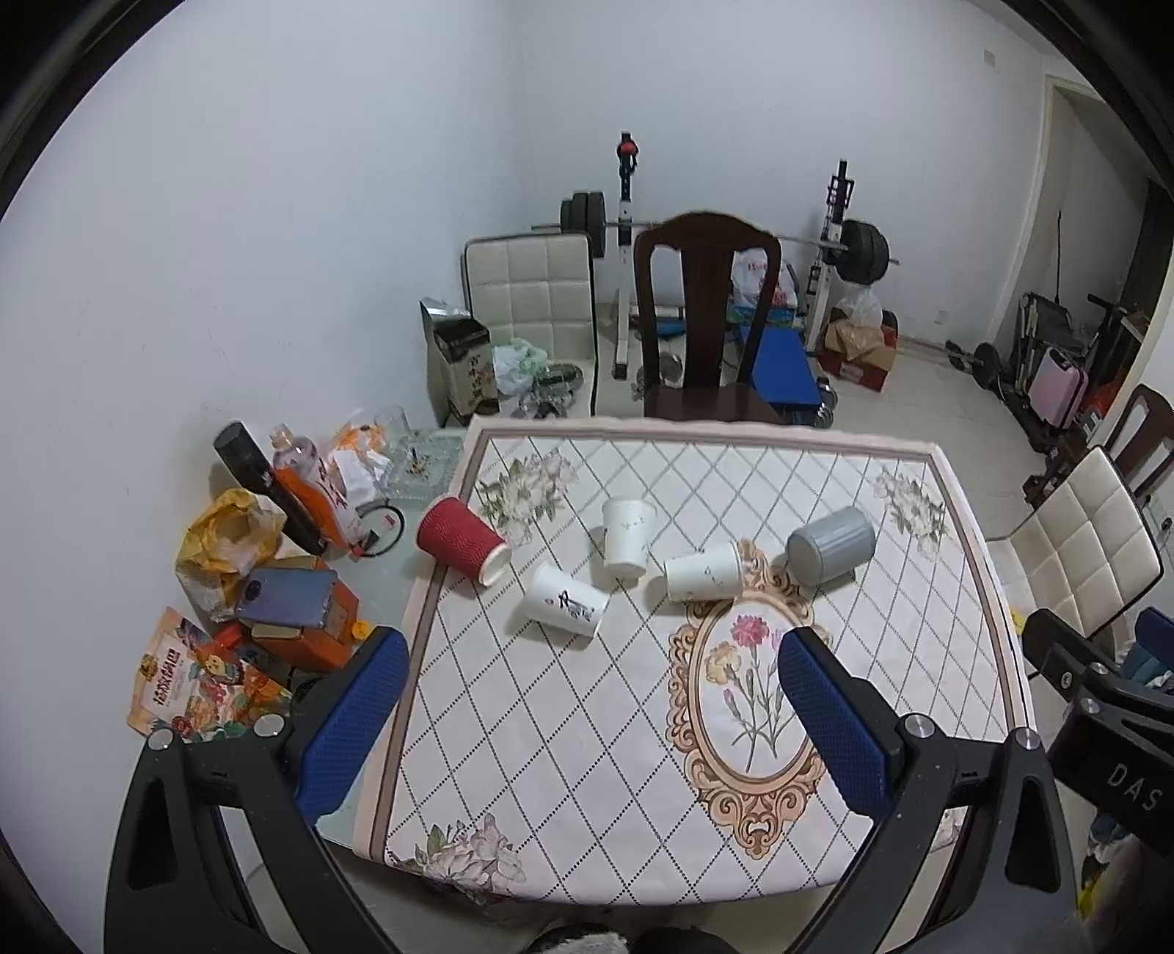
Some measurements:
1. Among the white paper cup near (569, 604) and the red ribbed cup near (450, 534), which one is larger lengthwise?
That would be the red ribbed cup.
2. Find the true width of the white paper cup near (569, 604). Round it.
Something like 6 cm.
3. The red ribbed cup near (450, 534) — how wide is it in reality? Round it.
The red ribbed cup near (450, 534): about 7 cm.
